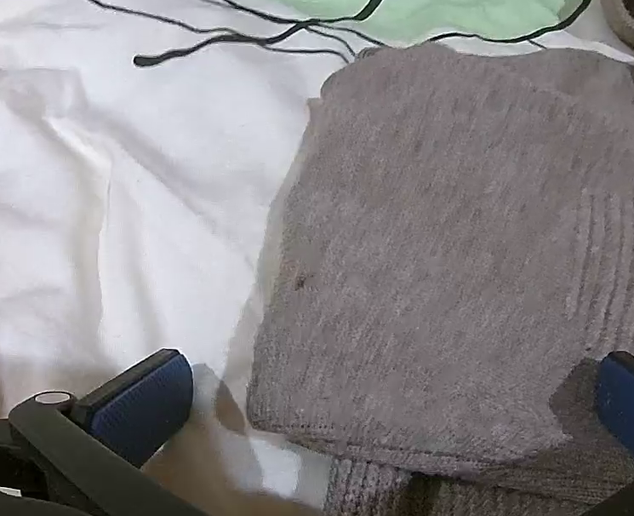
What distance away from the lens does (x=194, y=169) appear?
181 millimetres

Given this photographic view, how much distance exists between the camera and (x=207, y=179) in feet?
0.59

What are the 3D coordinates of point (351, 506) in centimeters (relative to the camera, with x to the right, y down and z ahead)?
(0.6, 4.6, 11.1)

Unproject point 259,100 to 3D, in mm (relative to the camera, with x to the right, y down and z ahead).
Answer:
(-19, -51, 204)

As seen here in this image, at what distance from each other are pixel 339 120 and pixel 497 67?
0.199ft

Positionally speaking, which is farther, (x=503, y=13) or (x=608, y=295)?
(x=503, y=13)

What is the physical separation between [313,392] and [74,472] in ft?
0.18

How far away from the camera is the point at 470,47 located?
24.2 cm

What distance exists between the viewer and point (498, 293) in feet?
0.46

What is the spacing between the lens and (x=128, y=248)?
6.28 inches

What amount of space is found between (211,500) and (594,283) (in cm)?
10.0

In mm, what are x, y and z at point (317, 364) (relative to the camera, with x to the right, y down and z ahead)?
(0, 21, 126)

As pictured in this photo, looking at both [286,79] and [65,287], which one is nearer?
[65,287]

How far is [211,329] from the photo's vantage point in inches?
5.68

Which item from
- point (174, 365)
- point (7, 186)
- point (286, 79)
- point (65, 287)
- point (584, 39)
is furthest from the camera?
point (584, 39)

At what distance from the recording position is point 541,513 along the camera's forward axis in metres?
0.11

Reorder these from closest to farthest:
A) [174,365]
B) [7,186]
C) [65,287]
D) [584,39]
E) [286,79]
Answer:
[174,365], [65,287], [7,186], [286,79], [584,39]

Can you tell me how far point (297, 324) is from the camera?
132 millimetres

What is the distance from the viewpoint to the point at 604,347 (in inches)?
5.13

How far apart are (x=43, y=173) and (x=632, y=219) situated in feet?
0.56

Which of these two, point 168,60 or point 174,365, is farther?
point 168,60

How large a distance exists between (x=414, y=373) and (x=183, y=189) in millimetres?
86

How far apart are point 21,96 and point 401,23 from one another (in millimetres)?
158
